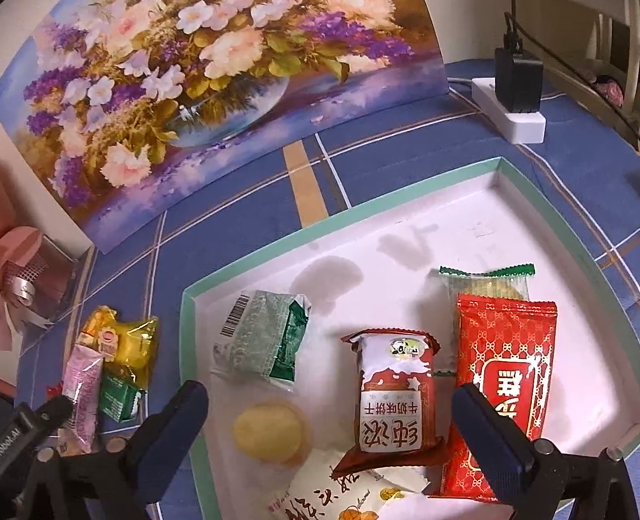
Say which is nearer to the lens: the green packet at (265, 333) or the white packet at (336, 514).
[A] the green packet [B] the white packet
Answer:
[B]
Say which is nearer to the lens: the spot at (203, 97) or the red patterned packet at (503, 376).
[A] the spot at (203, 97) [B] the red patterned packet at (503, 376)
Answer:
[B]
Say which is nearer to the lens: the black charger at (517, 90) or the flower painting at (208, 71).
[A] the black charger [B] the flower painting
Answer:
[A]
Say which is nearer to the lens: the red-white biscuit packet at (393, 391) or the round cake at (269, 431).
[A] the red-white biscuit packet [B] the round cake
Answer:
[A]
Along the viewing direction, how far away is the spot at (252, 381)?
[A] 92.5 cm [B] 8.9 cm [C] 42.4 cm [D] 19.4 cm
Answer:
[D]
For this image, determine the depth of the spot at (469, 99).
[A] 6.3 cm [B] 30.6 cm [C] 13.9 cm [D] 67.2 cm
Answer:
[B]
